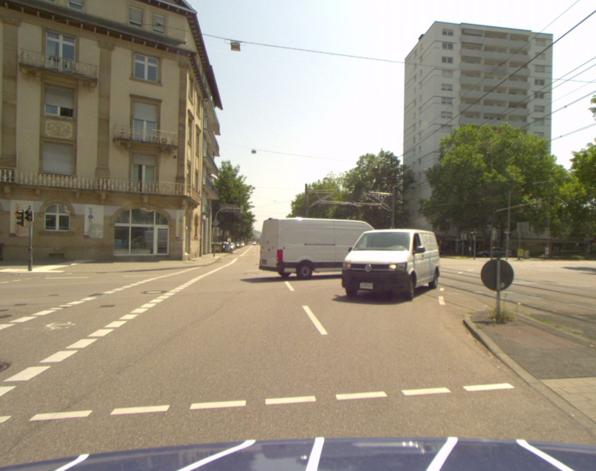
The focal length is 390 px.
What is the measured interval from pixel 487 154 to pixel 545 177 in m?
8.97

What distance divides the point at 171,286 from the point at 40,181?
1574cm

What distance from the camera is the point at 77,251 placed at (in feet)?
86.1

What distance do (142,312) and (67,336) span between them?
2288 mm

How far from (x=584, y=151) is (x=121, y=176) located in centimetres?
3555

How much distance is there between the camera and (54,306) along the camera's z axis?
10469 millimetres

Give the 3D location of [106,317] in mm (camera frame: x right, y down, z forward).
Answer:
(-4176, 1819, 8857)

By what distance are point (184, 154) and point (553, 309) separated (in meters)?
26.1

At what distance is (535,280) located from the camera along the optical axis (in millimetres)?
18615

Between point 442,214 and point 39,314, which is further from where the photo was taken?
point 442,214

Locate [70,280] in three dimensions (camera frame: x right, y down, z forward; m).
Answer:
(-9.51, 1.92, 17.11)

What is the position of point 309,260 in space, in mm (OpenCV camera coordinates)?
(497, 1015, 16122)

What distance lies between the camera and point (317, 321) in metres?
8.40

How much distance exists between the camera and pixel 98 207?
2679 centimetres

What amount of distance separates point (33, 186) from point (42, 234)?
2.95 m

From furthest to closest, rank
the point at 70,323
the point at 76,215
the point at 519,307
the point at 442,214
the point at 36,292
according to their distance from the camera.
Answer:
the point at 442,214 → the point at 76,215 → the point at 36,292 → the point at 519,307 → the point at 70,323

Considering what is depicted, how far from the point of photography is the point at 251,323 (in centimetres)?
808

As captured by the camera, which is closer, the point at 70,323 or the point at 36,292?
the point at 70,323

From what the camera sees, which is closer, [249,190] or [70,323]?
[70,323]

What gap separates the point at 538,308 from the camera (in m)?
9.99

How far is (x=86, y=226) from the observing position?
26.5 meters

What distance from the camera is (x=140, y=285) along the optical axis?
49.6 feet

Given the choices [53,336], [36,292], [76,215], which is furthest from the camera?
[76,215]
